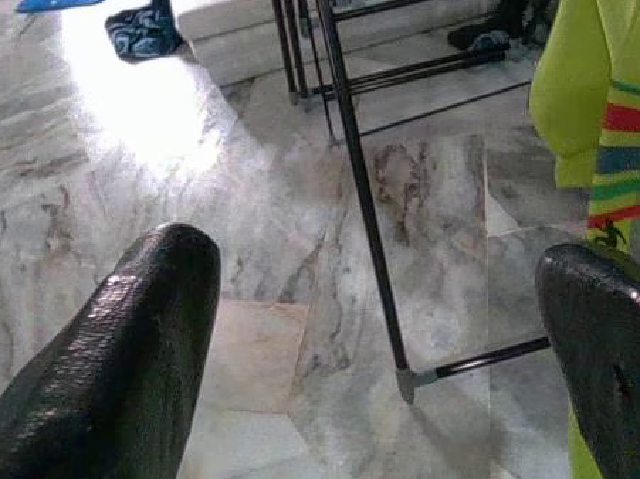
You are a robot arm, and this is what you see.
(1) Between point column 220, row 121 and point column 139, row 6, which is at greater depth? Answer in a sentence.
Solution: Point column 139, row 6 is more distant.
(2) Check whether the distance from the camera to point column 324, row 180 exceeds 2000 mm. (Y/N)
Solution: N
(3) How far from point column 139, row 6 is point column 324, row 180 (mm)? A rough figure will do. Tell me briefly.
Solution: ~1022 mm
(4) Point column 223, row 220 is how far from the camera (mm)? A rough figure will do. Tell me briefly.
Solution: Estimated at 1090 mm.
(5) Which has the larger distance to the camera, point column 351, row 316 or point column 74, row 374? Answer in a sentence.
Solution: I think point column 351, row 316.
